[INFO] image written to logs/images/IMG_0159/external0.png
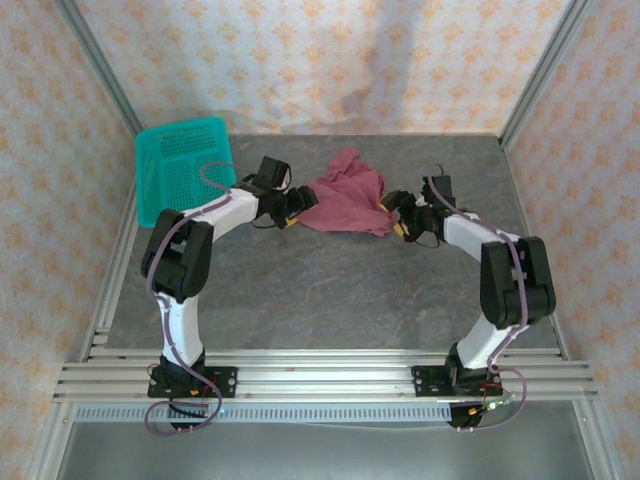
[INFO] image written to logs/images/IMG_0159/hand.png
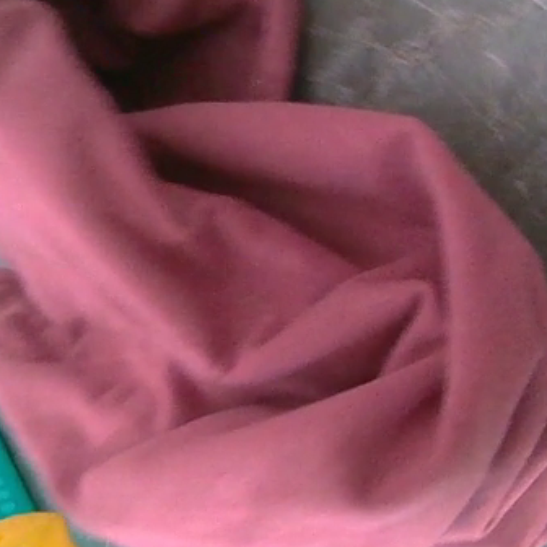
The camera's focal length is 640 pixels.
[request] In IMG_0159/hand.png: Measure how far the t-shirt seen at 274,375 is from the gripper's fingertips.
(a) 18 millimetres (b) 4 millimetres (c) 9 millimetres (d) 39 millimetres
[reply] d
